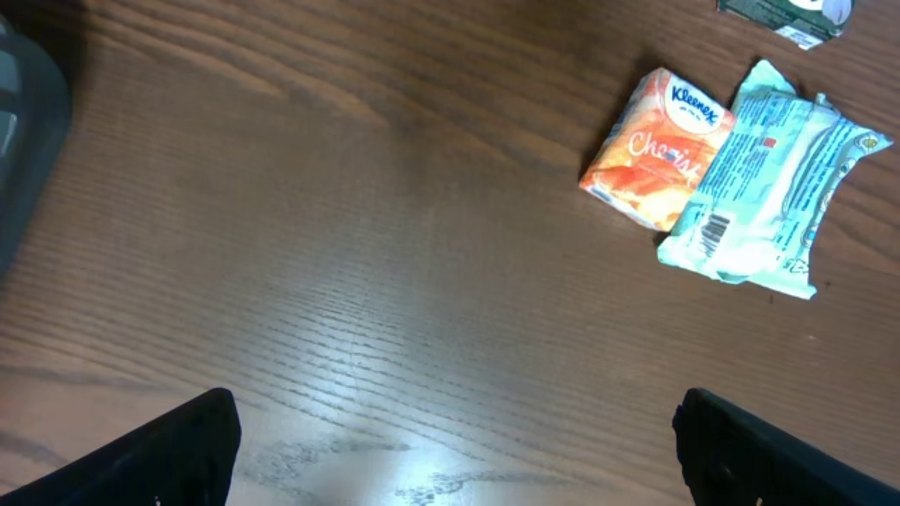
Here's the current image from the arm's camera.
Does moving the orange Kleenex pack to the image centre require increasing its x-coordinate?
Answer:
no
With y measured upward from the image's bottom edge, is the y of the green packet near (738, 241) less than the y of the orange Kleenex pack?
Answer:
yes
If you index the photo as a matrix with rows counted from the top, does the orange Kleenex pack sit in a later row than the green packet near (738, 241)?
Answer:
no
